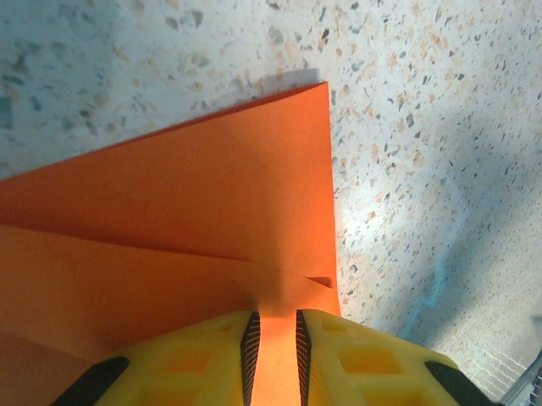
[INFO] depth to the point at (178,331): 0.073 meters
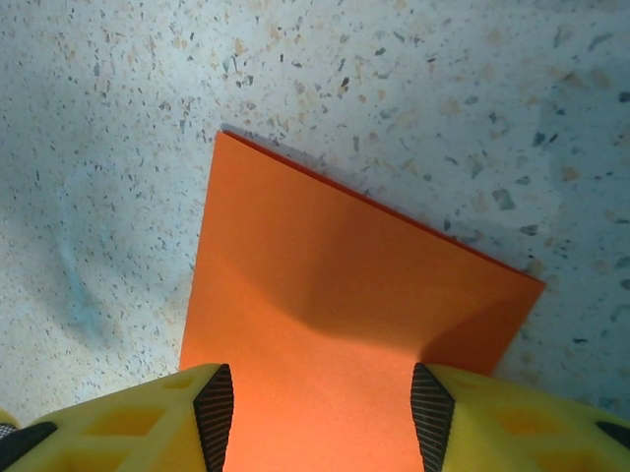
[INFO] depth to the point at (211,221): 0.128 meters
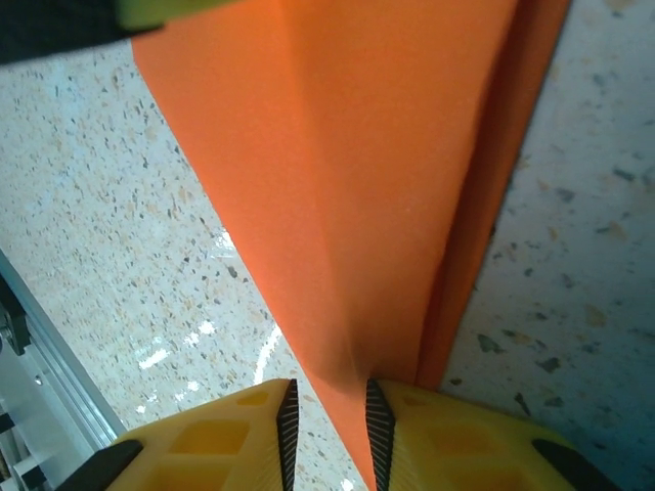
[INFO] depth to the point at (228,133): 0.093 meters
